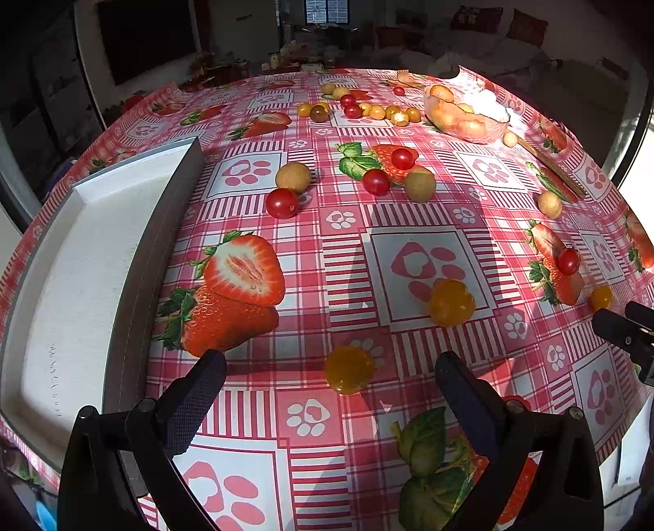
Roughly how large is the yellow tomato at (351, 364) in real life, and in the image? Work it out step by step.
Real size ≈ 2.2 cm
Endpoints: (333, 390), (364, 348)
Size in the image = √((364 − 333)² + (390 − 348)²) = 52 px
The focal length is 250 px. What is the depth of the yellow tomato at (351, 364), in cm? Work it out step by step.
Depth = focal length × real size ÷ size in the image = 250 × 2.2 ÷ 52 = 10.6 cm
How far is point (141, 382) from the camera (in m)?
0.103
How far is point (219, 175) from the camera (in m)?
0.209
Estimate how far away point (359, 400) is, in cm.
10.8
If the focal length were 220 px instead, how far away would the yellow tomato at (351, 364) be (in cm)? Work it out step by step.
Depth = focal length × real size ÷ size in the image = 220 × 2.2 ÷ 52 = 9.3 cm
